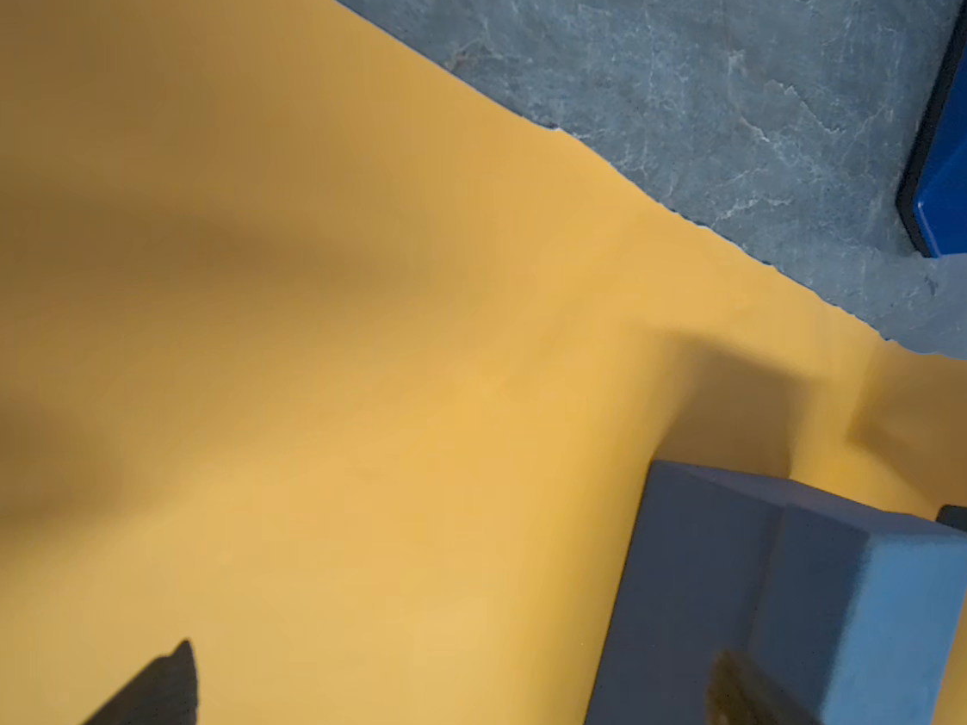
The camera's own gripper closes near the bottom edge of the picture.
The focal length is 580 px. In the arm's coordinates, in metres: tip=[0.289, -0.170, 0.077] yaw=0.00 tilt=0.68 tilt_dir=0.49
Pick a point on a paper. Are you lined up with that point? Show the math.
Paper: at (320, 341)
Going straight down, the gripper lands at: (282, 541)
Offset right in the image ≈ 0.011 m
Offset up in the image ≈ 0.047 m
Image right, in the arm's axes = (cos(yaw), sin(yaw)) = (cos(0.00), sin(0.00)) = (1.000, 0.000)
Image up, in the arm's axes = (-sin(yaw), cos(yaw)) = (0.000, 1.000)
Move = offset right × image right + offset up × image up = 0.011 × (1.000, 0.000) + 0.047 × (0.000, 1.000) = (0.011, 0.047) m
Goal = tip + move = (0.289, -0.170) + (0.011, 0.047) = (0.300, -0.123) m
Length of the move = √(0.011² + 0.047²) = 0.048 m
Lined up (within 0.02 m)? 0.048 ≥ 0.02, so no
